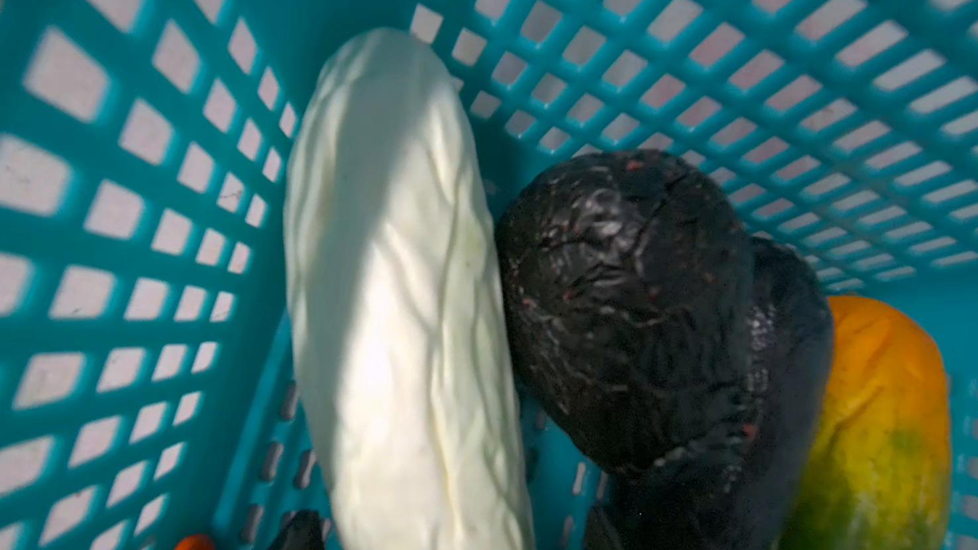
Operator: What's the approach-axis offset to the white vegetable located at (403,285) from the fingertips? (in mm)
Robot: 7 mm
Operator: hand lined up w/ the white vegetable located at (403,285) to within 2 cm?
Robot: No
